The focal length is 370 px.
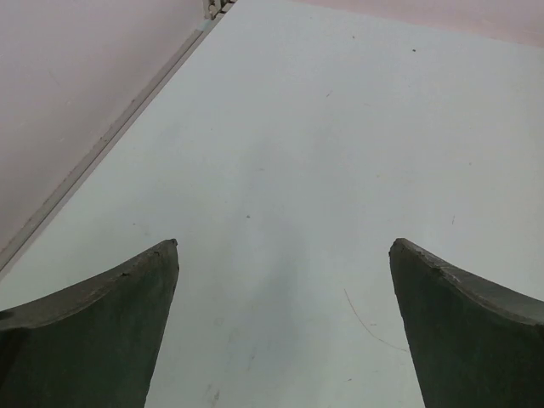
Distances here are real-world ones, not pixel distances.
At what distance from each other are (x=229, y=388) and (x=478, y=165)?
27.3 cm

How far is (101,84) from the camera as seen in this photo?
0.394 metres

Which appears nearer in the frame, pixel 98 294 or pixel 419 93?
pixel 98 294

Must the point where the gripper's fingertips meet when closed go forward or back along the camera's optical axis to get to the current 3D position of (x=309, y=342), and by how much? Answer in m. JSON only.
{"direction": "forward", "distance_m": 0.081}

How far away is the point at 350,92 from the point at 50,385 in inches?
14.37

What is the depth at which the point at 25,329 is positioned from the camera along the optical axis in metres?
0.065

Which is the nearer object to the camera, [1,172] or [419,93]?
[1,172]

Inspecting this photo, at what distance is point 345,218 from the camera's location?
28.5 cm

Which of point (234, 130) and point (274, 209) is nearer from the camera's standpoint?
point (274, 209)

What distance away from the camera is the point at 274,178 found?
310 mm

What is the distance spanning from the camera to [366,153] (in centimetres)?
32.7

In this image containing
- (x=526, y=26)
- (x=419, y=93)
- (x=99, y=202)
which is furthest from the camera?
(x=526, y=26)

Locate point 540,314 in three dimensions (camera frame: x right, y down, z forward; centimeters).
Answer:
(5.4, 2.2, 7.0)

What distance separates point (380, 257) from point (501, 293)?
7.09 inches

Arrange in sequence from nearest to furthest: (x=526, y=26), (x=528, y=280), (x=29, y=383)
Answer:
(x=29, y=383) < (x=528, y=280) < (x=526, y=26)

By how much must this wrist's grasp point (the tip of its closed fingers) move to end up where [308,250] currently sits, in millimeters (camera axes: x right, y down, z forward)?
(22, 15, 120)

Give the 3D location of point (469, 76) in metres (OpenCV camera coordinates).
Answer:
(0.220, -0.142, 0.395)

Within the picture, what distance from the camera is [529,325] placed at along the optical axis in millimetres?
63

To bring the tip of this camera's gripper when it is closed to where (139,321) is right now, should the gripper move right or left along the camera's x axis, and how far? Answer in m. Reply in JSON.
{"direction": "left", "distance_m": 0.045}

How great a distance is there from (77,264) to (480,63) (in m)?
0.458

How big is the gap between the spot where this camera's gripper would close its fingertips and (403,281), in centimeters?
4.7

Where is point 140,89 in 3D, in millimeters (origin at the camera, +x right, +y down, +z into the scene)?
(-156, -136, 441)

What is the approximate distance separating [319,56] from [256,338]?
0.321 m

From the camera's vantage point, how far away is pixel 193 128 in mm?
347

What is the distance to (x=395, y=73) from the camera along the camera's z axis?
398mm

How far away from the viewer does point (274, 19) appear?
467 millimetres

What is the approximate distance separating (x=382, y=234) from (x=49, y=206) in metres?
0.299
